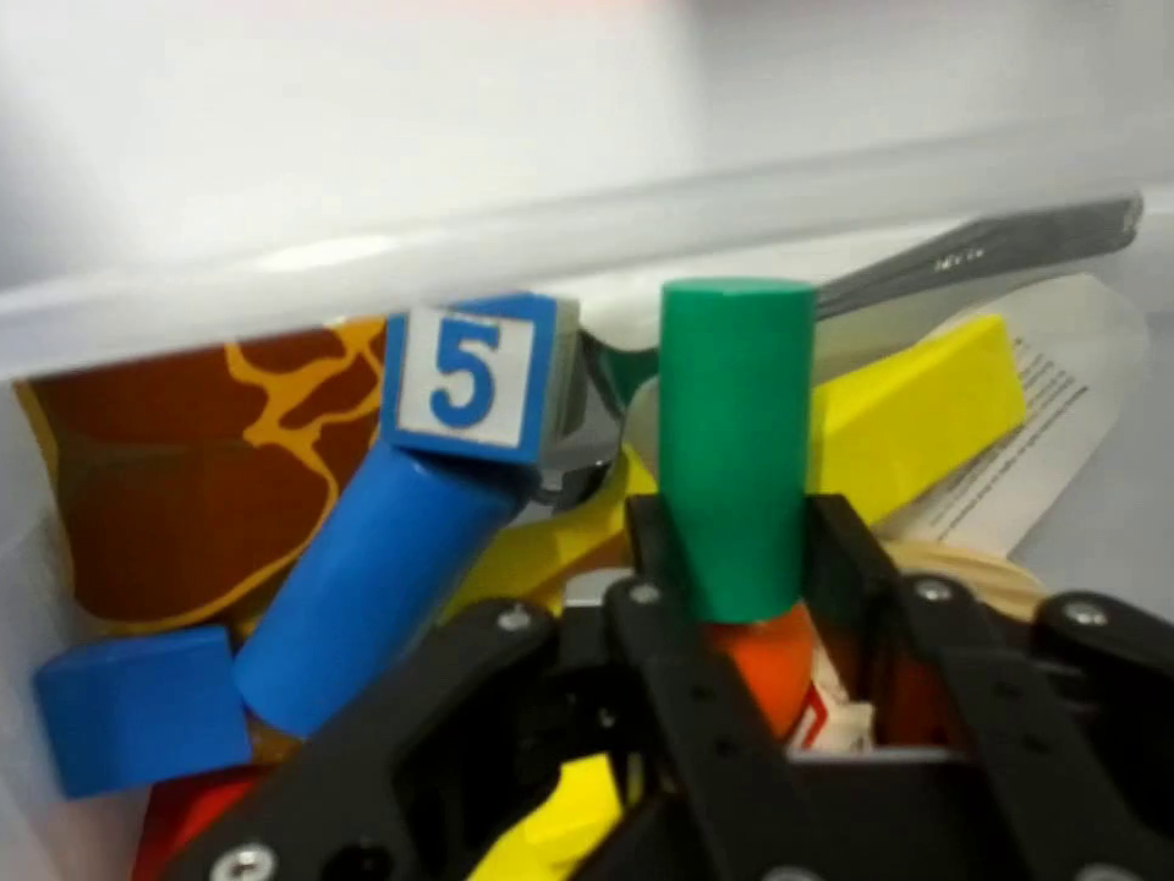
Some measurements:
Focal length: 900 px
Input: What length does the green cylinder seen at x=735, y=403 have?
A. 2.4 inches
B. 1.7 inches
Output: A. 2.4 inches
Input: Before I do anything, I need to know how wide the green cylinder seen at x=735, y=403 is.
A. 4.7 inches
B. 1.1 inches
C. 2.2 inches
Output: B. 1.1 inches
Input: Given the yellow block seen at x=919, y=417 and the number block seen at x=465, y=377, return the one closer to the camera.
A. the number block
B. the yellow block
Output: A. the number block
Input: the depth at the blue cylinder seen at x=373, y=586?
A. 3.2 inches
B. 6.6 inches
Output: B. 6.6 inches
Input: Measure how far the green cylinder seen at x=735, y=403 and the number block seen at x=465, y=377 are from each other.
A. 4.7 inches
B. 1.9 inches
C. 3.0 inches
Output: B. 1.9 inches
